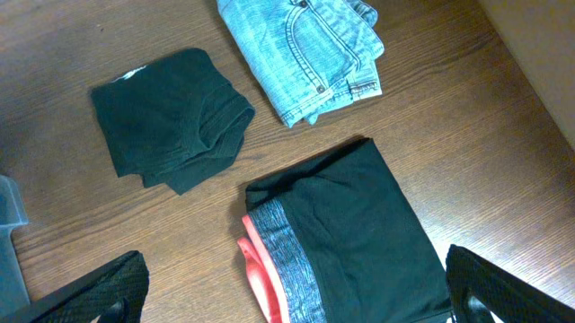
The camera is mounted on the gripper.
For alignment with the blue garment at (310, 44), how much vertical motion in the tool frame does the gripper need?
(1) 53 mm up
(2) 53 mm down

1

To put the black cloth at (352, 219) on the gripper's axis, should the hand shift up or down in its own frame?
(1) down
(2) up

1

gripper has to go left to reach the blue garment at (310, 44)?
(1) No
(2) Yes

1

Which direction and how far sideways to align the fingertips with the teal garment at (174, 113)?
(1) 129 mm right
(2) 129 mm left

2

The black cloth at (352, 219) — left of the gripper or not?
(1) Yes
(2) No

2

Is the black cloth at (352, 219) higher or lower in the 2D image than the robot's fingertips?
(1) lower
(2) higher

2

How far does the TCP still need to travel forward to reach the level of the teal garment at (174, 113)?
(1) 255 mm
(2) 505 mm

1

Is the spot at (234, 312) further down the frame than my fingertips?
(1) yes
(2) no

1

